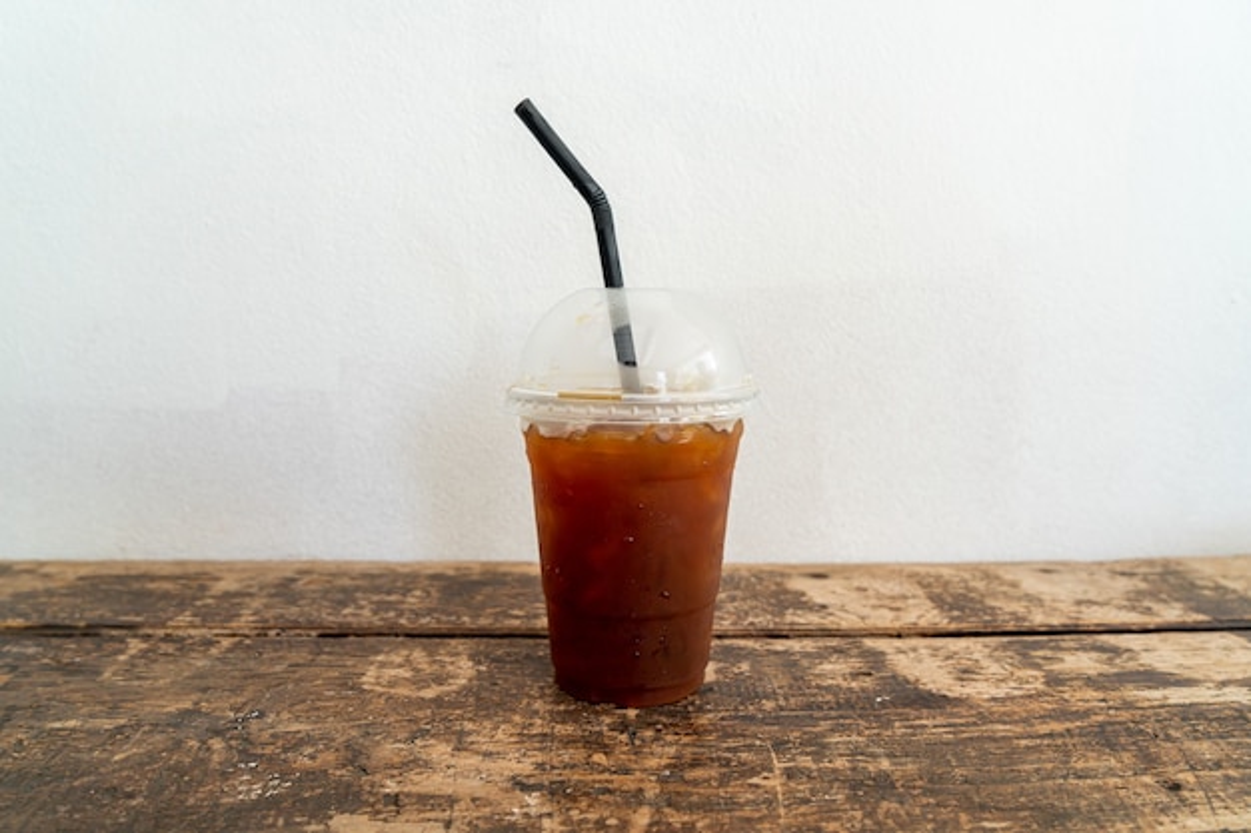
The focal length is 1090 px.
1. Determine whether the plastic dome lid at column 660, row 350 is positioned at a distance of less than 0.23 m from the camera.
no
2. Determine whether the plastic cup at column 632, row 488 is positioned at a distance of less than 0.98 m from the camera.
yes
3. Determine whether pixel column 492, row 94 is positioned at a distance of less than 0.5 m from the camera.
no
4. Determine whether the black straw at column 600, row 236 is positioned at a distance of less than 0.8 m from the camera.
yes
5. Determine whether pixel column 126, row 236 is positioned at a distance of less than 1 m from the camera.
yes
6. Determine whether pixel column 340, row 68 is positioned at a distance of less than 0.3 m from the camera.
no
